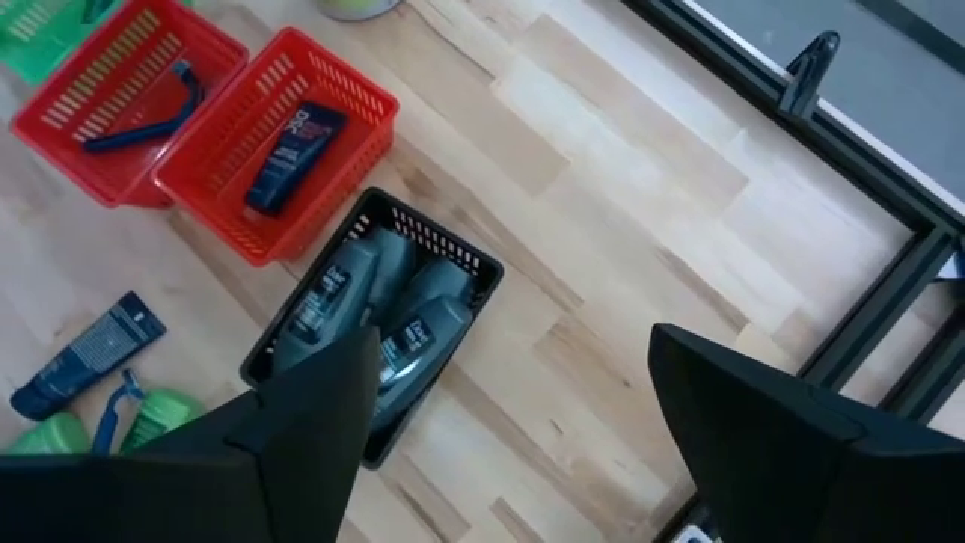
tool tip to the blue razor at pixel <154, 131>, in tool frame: left: 279 mm, up: 20 mm and forward: 319 mm
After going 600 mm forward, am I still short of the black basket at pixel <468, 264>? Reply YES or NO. NO
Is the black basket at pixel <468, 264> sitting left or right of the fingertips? left
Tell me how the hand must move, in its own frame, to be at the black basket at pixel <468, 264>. left: 19 mm, down: 63 mm and forward: 229 mm
